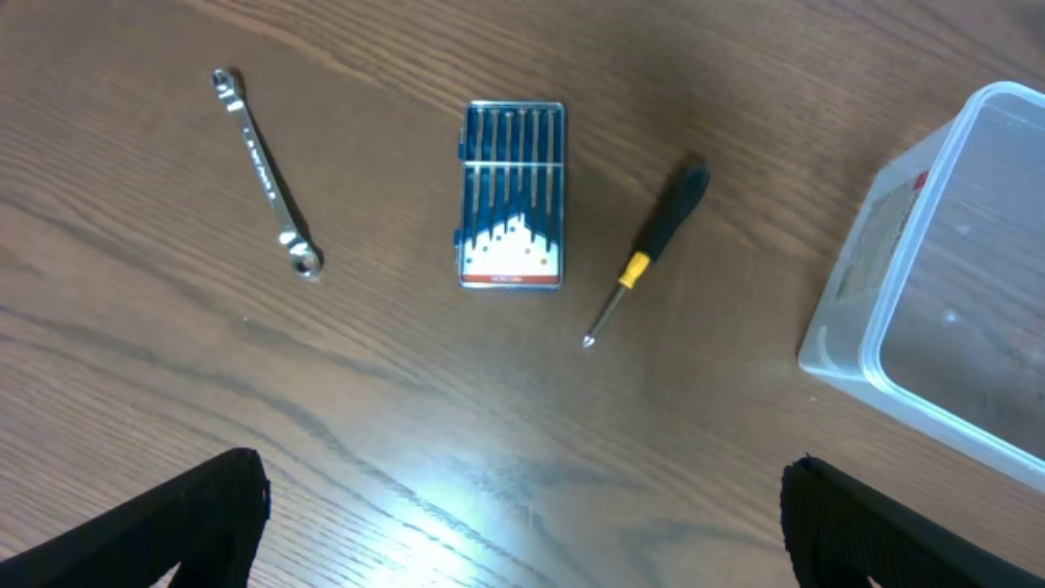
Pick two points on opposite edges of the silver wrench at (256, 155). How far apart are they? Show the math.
True size ~ 17.2 cm
Endpoints: (217, 71), (314, 280)
Apparent size = sqrt((314 - 217)**2 + (280 - 71)**2) = 230 px
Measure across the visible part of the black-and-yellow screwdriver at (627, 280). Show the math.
True size ~ 15.5 cm
Endpoints: (584, 346), (704, 165)
Apparent size = sqrt((704 - 584)**2 + (346 - 165)**2) = 217 px
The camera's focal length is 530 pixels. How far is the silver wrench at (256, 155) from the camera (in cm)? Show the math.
Depth = focal length * true size / apparent size = 530 * 17.2 / 230 = 39.6 cm
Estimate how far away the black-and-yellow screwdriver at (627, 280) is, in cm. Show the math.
Depth = focal length * true size / apparent size = 530 * 15.5 / 217 = 37.9 cm
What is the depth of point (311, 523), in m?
0.35
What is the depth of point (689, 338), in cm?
36.4
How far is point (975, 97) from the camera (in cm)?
28.2
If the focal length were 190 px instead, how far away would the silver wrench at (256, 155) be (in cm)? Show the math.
Depth = focal length * true size / apparent size = 190 * 17.2 / 230 = 14.2 cm
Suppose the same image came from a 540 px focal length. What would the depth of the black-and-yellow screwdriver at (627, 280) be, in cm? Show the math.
Depth = focal length * true size / apparent size = 540 * 15.5 / 217 = 38.6 cm
